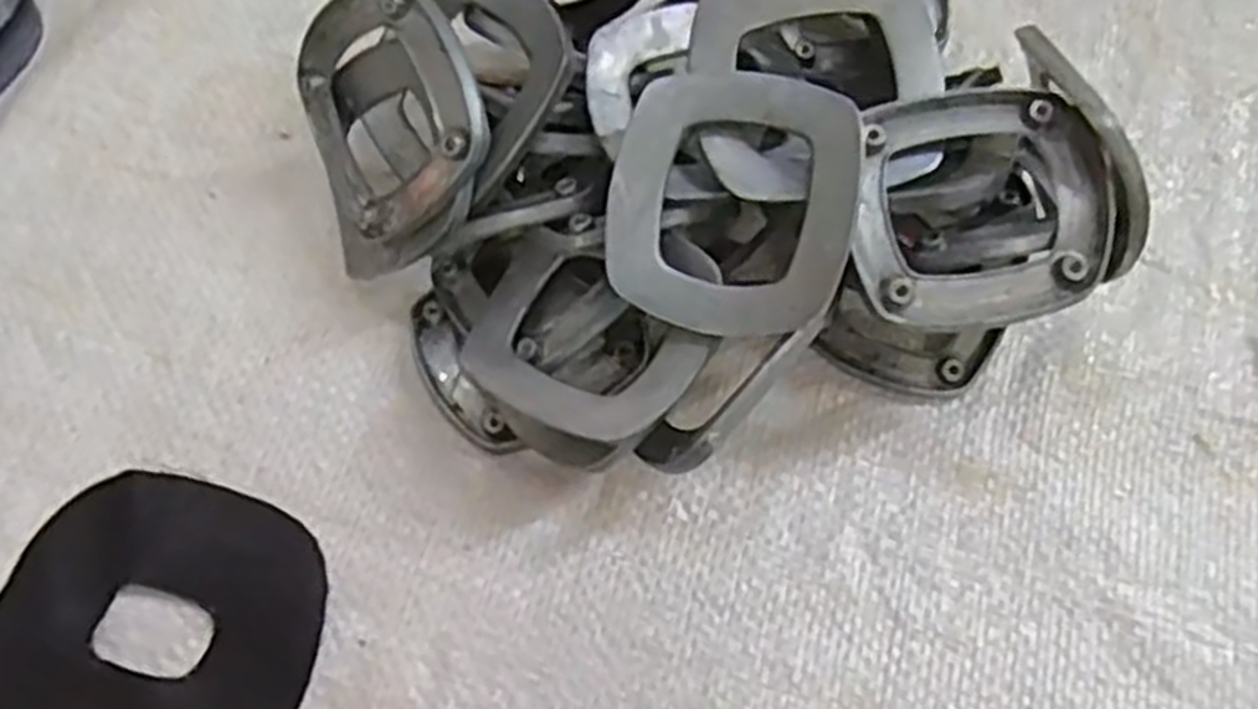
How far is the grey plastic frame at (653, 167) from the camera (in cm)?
24.3
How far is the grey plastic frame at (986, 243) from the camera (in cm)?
24.4
